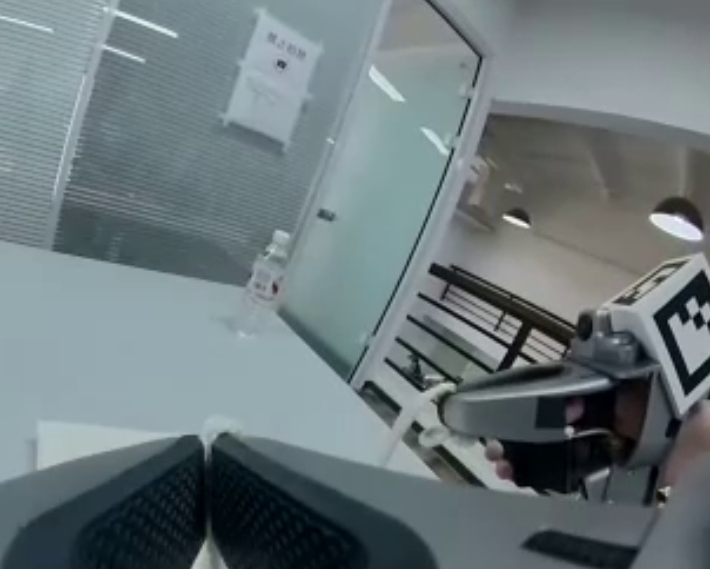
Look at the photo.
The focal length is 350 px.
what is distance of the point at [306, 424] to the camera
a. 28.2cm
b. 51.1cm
b. 51.1cm
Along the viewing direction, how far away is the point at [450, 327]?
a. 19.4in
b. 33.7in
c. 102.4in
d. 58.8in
c. 102.4in
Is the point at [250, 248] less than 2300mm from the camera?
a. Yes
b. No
a. Yes
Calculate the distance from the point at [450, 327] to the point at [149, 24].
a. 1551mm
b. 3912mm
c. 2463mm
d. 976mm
c. 2463mm
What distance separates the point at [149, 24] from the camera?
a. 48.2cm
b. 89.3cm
b. 89.3cm
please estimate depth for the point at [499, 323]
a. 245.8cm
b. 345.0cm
a. 245.8cm
